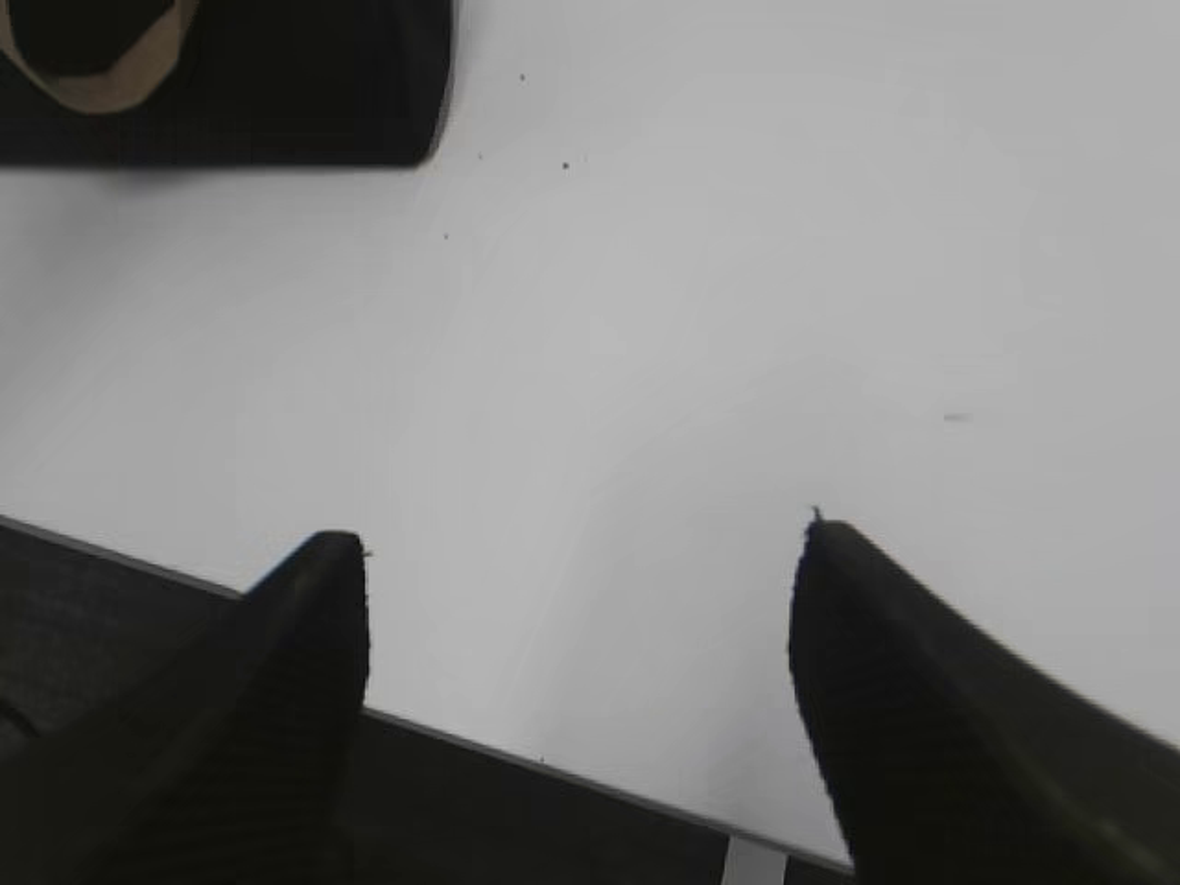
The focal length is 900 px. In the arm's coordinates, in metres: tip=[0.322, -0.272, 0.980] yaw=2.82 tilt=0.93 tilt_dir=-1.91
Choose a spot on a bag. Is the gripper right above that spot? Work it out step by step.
Bag: at (242, 94)
Spot straight below the gripper: (561, 780)
Offset right in the image: about -0.136 m
Offset up in the image: about 0.272 m
Image right, in the arm's axes = (cos(yaw), sin(yaw)) = (cos(2.82), sin(2.82)) = (-0.949, 0.316)
Image up, in the arm's axes = (-sin(yaw), cos(yaw)) = (-0.316, -0.949)
Move = offset right * image right + offset up * image up = -0.136 * (-0.949, 0.316) + 0.272 * (-0.316, -0.949) = (0.043, -0.301) m
Target = tip + move = (0.322, -0.272) + (0.043, -0.301) = (0.365, -0.573) m
Distance to move = sqrt(0.043^2 + (-0.301)^2) = 0.304 m
Lined up (within 0.02 m)? 0.304 >= 0.02, so no
